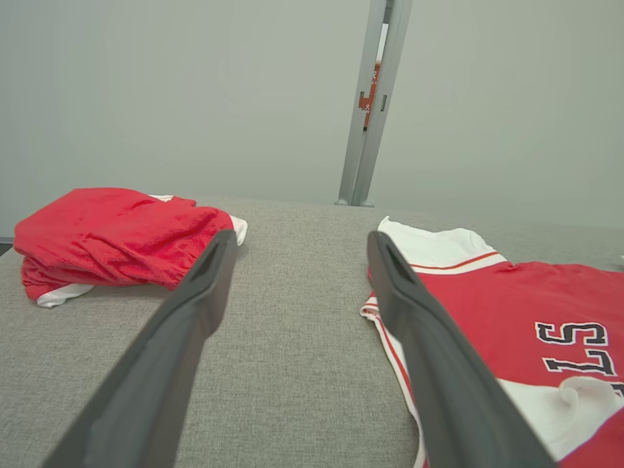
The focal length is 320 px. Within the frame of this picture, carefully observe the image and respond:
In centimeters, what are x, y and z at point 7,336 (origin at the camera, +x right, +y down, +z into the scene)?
(-23.7, 8.0, 22.6)

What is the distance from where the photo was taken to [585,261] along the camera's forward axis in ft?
1.377

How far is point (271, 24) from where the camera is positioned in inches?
24.05

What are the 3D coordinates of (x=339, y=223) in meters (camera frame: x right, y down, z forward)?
(0.038, -0.014, 0.428)

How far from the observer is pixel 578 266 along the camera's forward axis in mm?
375

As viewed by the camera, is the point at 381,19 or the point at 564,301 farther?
the point at 381,19

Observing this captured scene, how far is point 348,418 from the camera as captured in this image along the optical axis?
21.1 centimetres

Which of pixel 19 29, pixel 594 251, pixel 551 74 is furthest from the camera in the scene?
pixel 551 74

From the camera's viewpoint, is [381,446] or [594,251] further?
[594,251]

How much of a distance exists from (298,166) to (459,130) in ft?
1.280

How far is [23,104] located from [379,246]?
889 millimetres

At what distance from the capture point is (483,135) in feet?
2.520

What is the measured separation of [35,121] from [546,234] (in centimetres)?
101.7

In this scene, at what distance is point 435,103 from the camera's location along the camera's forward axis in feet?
2.367

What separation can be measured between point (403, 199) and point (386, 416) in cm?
68.9

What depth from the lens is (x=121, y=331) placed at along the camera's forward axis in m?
0.241

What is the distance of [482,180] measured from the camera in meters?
0.829

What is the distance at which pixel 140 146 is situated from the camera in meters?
0.704

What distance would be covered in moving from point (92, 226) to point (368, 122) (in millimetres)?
613

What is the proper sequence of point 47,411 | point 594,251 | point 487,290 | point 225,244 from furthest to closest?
1. point 594,251
2. point 487,290
3. point 47,411
4. point 225,244

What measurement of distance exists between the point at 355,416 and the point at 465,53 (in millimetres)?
747

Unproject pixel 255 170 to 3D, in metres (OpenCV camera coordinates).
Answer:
(-0.137, -0.155, 0.761)

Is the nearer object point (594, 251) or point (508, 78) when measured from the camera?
point (594, 251)
